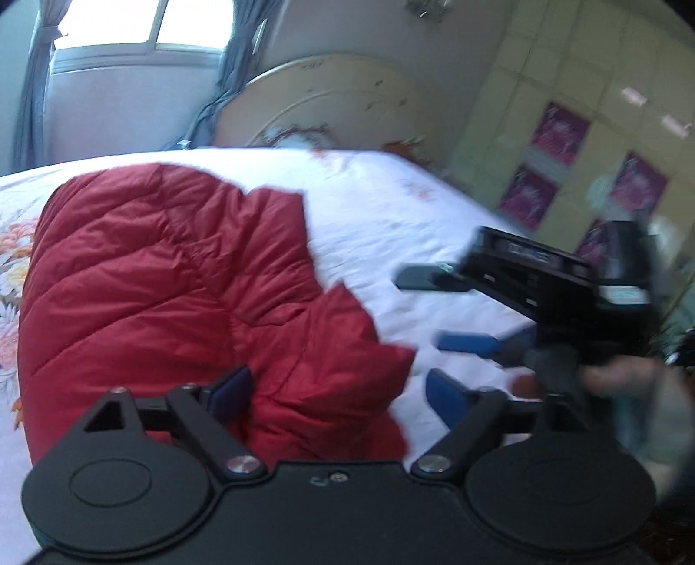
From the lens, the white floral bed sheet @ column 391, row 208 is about 632 mm away.
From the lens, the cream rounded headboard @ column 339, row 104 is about 1600 mm away.
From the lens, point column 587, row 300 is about 138 mm away.
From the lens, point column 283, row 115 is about 1458 mm away.
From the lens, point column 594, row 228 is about 1865 mm away.
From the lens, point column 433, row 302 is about 389 mm away.
